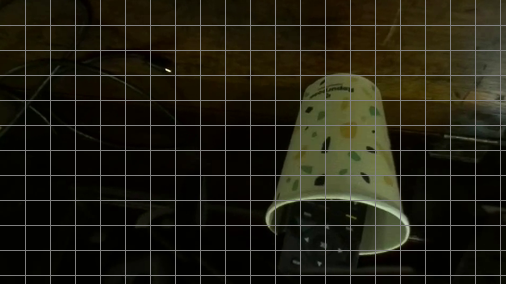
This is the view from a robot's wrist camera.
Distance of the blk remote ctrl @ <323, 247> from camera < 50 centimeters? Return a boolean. true
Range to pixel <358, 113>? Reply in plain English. About 26.9 centimeters from the camera.
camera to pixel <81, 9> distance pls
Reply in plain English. Estimated at 29.1 centimeters.
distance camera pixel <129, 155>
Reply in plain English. Pixel <129, 155> sits about 47.0 centimeters away.
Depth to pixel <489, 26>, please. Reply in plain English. About 24.8 centimeters.
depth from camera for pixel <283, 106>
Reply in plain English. 34.5 centimeters.
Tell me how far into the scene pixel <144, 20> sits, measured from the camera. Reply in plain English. Approximately 29.1 centimeters.
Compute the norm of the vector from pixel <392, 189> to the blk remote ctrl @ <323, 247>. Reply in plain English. Just about 5.4 centimeters.
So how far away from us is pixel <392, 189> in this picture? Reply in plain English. 23.5 centimeters from the camera.
